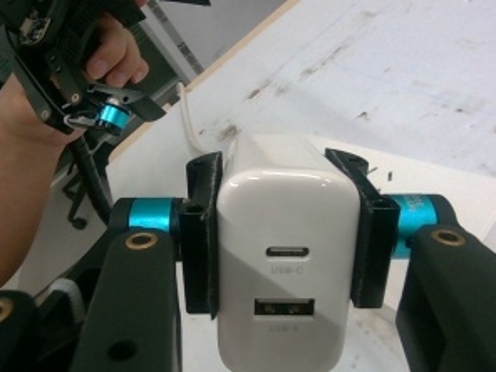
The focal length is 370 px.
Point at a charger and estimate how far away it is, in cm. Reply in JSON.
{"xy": [289, 258], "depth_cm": 8.3}
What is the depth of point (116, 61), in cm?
24.8
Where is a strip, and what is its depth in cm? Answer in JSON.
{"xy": [490, 196], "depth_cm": 18.0}
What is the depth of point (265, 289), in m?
0.086
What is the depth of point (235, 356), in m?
0.093
